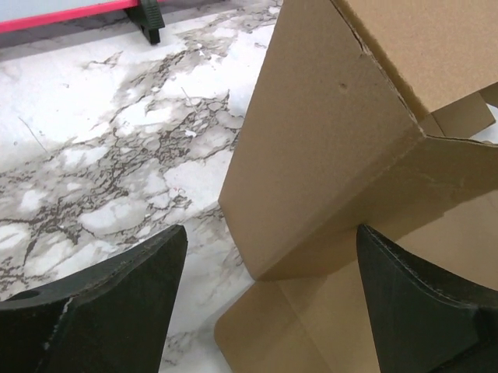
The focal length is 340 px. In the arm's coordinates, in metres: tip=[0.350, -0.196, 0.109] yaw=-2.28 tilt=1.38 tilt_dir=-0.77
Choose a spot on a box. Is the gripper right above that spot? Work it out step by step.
Box: pixel (385, 73)
Going straight down, the gripper lands at: (229, 281)
Gap right in the image ≈ 0.006 m
Gap up in the image ≈ 0.014 m
Image right, in the arm's axes = (cos(yaw), sin(yaw)) = (cos(-2.28), sin(-2.28)) = (-0.651, -0.759)
Image up, in the arm's axes = (-sin(yaw), cos(yaw)) = (0.759, -0.651)
Move = gap right × image right + gap up × image up = 0.006 × (-0.651, -0.759) + 0.014 × (0.759, -0.651) = (0.007, -0.014) m
Goal = tip + move = (0.350, -0.196) + (0.007, -0.014) = (0.357, -0.210) m
Length of the move = √(0.007² + (-0.014)²) = 0.016 m
Lined up (within 0.02 m)? 0.016 < 0.02, so yes
